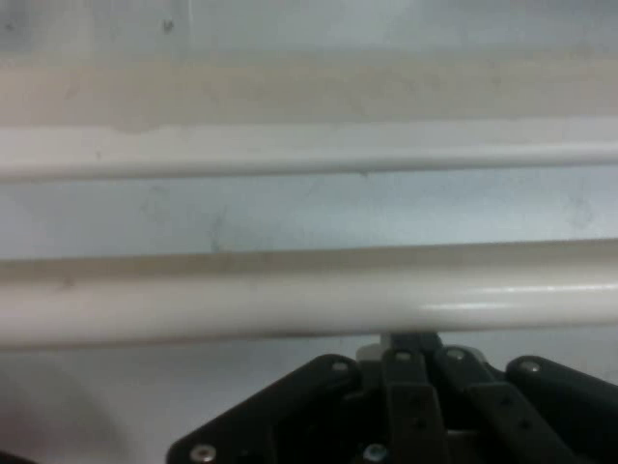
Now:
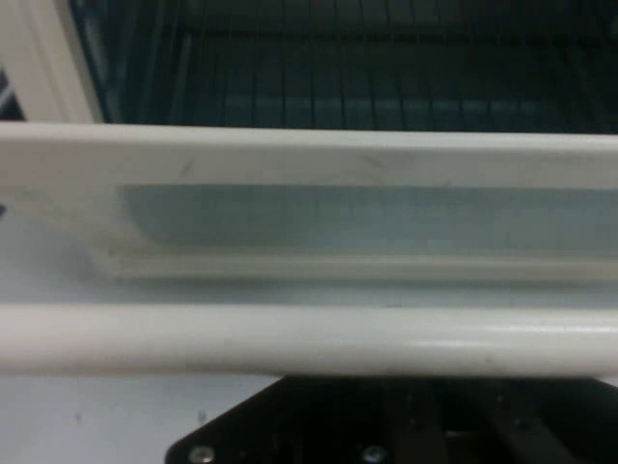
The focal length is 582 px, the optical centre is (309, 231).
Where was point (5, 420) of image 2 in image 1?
out of view
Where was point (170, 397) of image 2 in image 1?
[117, 23]
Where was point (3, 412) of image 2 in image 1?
out of view
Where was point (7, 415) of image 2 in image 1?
out of view
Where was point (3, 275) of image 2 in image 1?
out of view
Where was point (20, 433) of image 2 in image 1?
out of view
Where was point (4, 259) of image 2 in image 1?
out of view
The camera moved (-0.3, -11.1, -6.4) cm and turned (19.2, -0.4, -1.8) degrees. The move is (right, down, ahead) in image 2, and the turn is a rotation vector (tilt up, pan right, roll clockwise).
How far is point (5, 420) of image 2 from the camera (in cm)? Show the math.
Match in image 1: out of view, so can't triangulate
Estimated depth: about 37.0 cm
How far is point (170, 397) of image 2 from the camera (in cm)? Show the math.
Match in image 1: (117, 23)
Lens distortion: small
Without the rotation = (117, 23) rotated by (-19.2, 0.4, 1.8) degrees = (136, 221)
Disparity in y = 221 - 397 = -176 px
Pixels from centre = 221 - 231 = -10 px
Depth = (focal length * move down - pixels from centre * move ahead) / disparity = (582 * (-11.1) - (-10) * (-6.4)) / (-176) = (-6460.2 - 64) / (-176) = -6524.2 / (-176) = 37.1 cm
